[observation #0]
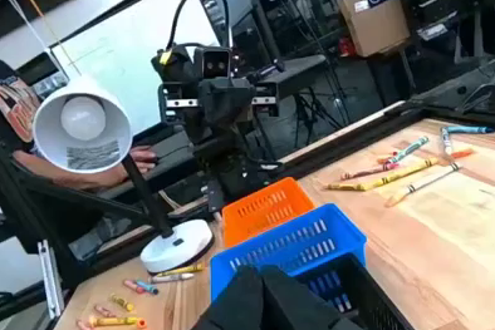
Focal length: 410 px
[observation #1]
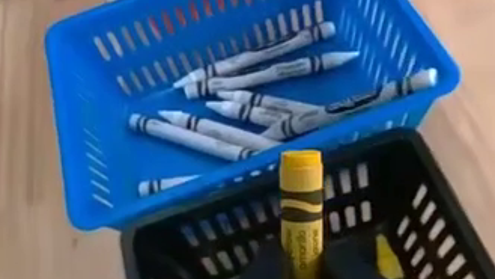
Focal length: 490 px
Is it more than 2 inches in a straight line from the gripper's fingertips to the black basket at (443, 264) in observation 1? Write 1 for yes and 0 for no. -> 1
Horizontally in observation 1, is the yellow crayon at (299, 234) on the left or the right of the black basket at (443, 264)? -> Left.
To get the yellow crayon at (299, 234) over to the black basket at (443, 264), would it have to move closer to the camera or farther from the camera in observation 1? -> Farther.
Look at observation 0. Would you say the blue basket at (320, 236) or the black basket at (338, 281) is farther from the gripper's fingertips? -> The blue basket.
